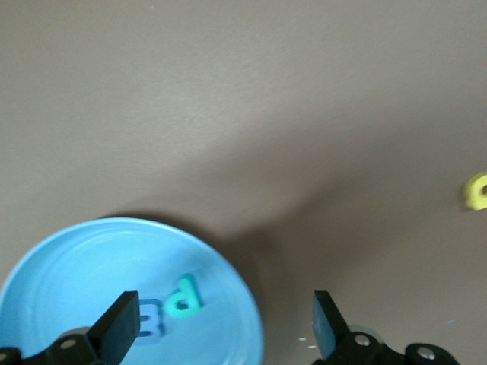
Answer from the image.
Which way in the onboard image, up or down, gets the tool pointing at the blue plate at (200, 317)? down
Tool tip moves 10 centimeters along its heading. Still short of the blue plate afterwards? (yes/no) No
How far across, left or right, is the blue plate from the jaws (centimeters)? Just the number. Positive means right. -2.6
